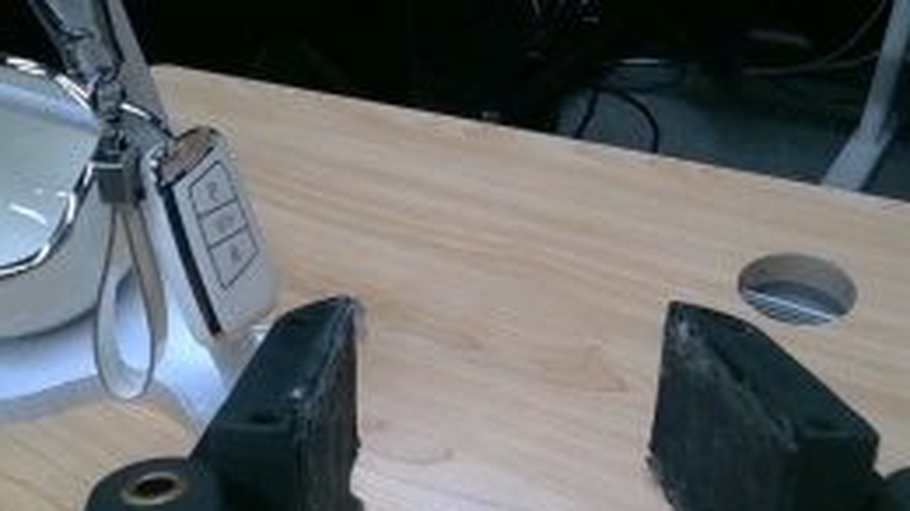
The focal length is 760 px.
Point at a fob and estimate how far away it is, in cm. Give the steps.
Position in the image: (218, 271)
Endpoints: (174, 139), (238, 331)
Span in pixels = √((238 − 174)² + (331 − 139)²) = 202 px
Actual span ≈ 6.4 cm
Distance from the camera = focal length × actual span ÷ span in pixels = 760 × 6.4 ÷ 202 = 24.1 cm
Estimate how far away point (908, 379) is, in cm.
29.5
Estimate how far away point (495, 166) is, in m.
0.448
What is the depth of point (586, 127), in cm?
167.9
